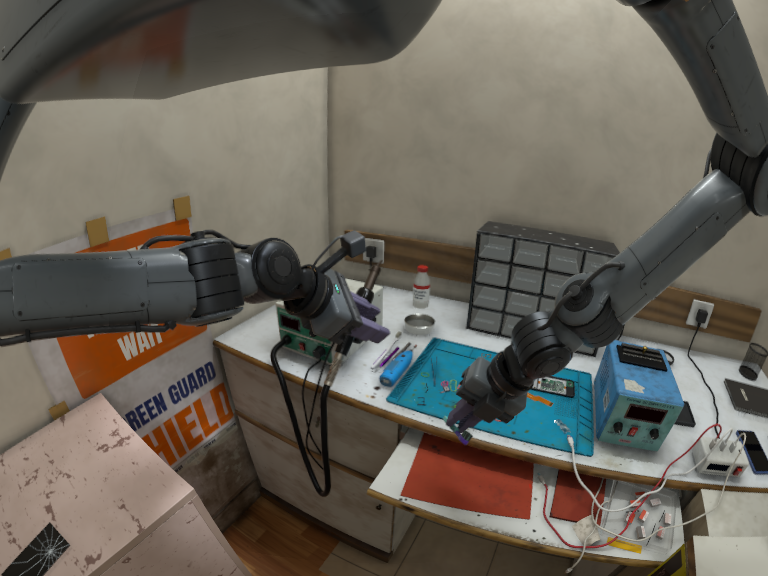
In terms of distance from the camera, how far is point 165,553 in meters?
0.374

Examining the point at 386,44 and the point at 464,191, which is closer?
the point at 386,44

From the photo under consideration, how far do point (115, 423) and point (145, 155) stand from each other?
1.920 feet

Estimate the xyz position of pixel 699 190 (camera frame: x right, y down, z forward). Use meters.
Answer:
(0.341, -0.105, 0.260)

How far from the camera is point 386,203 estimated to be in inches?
47.50

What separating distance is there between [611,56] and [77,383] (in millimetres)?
1604

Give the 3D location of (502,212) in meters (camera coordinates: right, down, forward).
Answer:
(0.369, -0.235, 1.033)

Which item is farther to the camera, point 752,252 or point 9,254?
point 752,252

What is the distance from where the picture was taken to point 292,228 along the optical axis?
1.165m

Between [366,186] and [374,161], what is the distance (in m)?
0.097

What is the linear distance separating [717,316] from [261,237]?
58.78 inches

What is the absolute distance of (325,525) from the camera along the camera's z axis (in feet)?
3.499

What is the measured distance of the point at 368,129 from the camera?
3.730ft

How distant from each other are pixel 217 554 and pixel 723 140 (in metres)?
0.994

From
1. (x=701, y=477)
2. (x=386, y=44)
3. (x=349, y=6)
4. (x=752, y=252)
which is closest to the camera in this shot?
(x=349, y=6)

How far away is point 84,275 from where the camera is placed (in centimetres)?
21.4

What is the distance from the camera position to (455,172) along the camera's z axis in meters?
1.058

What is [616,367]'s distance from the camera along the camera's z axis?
595 millimetres

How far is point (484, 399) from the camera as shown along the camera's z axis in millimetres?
452

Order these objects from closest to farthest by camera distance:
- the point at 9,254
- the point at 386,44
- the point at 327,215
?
the point at 386,44 < the point at 9,254 < the point at 327,215

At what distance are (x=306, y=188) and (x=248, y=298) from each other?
88.7 centimetres

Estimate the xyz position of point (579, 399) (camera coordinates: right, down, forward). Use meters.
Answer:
(0.450, 0.257, 0.694)
